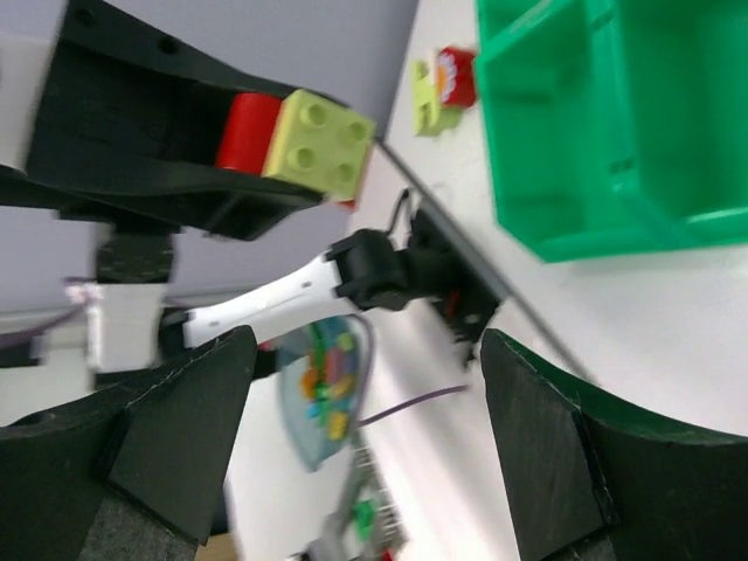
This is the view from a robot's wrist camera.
Q: Of the bright green plastic compartment tray at pixel x=614, y=99 and the red lego at pixel x=253, y=113, which would the gripper's fingertips have to travel a shorter distance to reach?
A: the red lego
Q: How must the bright green plastic compartment tray at pixel x=614, y=99 translate in the camera frame (left/right, up/down, forward/back) to arrive where the yellow-green lego at pixel x=320, y=143 is? Round it.
A: 0.16 metres left, then 0.06 metres down, then 0.11 metres back
